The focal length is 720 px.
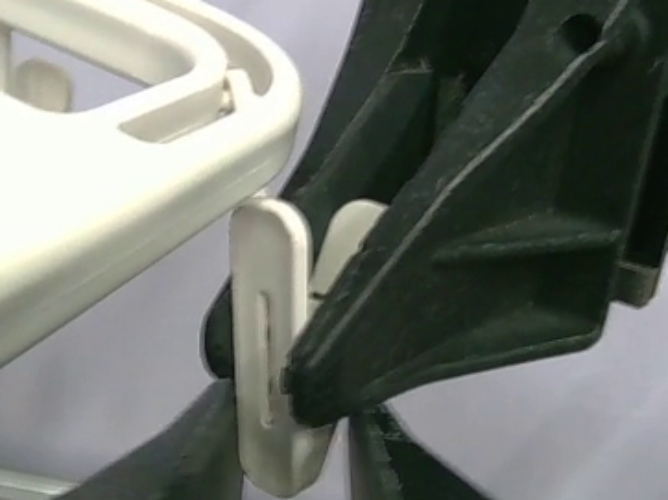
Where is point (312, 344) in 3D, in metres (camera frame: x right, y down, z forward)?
(-0.003, 0.014, 0.110)

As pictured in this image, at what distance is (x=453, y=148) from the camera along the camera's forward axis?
123 millimetres

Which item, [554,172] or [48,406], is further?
[48,406]

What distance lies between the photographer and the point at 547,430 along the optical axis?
0.665 m

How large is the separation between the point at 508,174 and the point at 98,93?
1.166ft

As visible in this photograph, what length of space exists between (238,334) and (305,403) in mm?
17

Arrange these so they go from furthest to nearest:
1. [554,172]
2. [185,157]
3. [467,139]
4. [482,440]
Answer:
[482,440] → [554,172] → [467,139] → [185,157]

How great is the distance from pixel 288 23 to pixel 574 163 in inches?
15.04

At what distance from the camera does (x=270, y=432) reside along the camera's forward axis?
0.388 feet

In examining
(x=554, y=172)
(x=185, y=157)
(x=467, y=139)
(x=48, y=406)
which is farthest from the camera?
(x=48, y=406)

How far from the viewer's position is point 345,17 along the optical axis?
49.5 centimetres

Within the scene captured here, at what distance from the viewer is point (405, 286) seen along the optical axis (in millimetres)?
119

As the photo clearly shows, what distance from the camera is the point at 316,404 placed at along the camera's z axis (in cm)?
11.0

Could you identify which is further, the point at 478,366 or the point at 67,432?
the point at 67,432

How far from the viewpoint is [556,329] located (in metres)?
0.152

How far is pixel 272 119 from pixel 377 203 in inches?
1.16

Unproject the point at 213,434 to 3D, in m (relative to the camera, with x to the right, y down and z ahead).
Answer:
(-0.018, 0.028, 0.106)

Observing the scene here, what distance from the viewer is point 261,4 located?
48.8 cm

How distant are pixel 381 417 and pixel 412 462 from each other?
0.063 ft

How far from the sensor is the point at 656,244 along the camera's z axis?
0.160m

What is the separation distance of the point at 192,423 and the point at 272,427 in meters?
0.014

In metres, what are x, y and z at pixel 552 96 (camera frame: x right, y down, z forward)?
(0.037, -0.025, 0.123)
